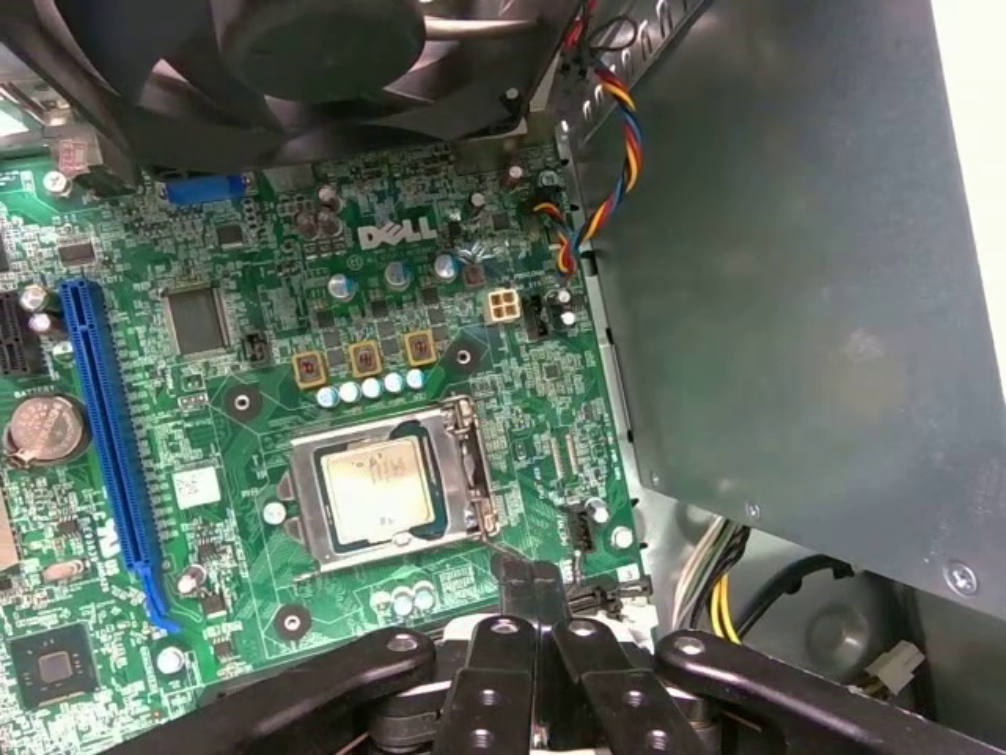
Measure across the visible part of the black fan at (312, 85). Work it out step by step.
Real size ≈ 9.6 cm
Endpoints: (54, 85), (535, 85)
Size in the image = 535 − 54 = 481 px
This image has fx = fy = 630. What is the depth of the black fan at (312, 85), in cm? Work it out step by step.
Distance = focal length × real size ÷ size in the image = 630 × 9.6 ÷ 481 = 12.6 cm
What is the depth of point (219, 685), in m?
0.202
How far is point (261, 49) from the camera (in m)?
0.109
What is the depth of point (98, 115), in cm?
11.8
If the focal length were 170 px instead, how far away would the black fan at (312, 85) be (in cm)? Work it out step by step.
Distance = focal length × real size ÷ size in the image = 170 × 9.6 ÷ 481 = 3.4 cm
